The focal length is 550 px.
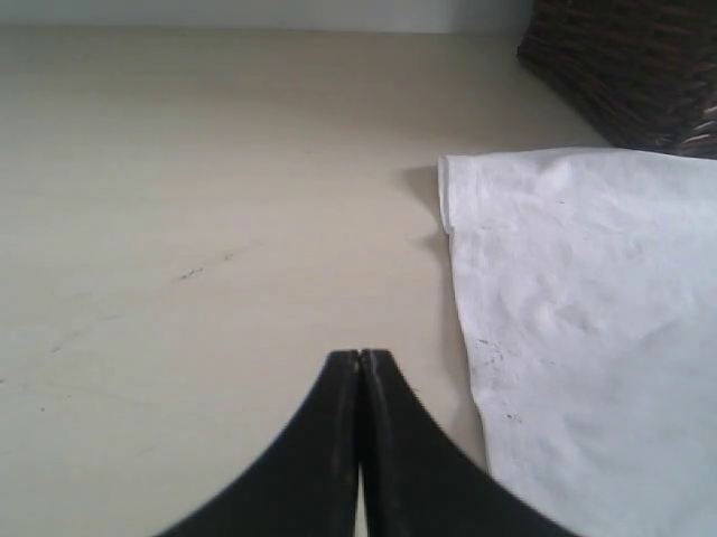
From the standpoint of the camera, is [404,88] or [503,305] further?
[404,88]

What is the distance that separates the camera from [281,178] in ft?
1.335

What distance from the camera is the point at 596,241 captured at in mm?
377

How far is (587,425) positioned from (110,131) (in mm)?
384

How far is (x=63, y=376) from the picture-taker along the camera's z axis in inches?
10.84

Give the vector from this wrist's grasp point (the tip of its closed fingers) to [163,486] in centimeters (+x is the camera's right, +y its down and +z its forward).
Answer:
(-8.6, 7.4, 12.2)

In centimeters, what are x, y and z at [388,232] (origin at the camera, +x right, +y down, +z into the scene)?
(2.2, -0.8, 37.4)

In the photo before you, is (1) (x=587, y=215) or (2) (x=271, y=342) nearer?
(2) (x=271, y=342)

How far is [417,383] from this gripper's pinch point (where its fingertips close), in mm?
177

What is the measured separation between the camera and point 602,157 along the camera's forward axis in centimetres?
43.2

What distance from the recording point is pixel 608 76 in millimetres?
475

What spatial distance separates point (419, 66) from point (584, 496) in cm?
42.9

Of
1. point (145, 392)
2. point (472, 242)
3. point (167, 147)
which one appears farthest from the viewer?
point (167, 147)

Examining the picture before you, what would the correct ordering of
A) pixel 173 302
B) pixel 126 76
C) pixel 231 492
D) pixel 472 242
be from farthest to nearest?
pixel 126 76
pixel 472 242
pixel 173 302
pixel 231 492

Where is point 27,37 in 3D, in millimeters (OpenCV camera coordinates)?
(-311, -195, 526)

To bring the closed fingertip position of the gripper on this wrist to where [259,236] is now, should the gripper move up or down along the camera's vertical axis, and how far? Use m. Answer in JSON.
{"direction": "up", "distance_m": 0.036}

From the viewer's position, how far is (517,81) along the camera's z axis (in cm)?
55.8

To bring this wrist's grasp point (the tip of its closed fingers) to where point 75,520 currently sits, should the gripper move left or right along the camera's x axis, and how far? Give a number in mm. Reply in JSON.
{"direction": "left", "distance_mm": 117}

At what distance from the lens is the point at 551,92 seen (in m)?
0.546

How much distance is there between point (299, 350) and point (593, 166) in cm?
27.3

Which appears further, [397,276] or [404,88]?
[404,88]

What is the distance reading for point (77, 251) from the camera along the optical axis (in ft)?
1.104

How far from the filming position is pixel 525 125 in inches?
19.48

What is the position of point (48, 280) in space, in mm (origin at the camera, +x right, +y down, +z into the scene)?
(-176, 21, 318)

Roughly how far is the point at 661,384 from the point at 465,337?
10.5cm

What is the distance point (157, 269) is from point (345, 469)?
11.19 inches

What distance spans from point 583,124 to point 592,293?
223 mm
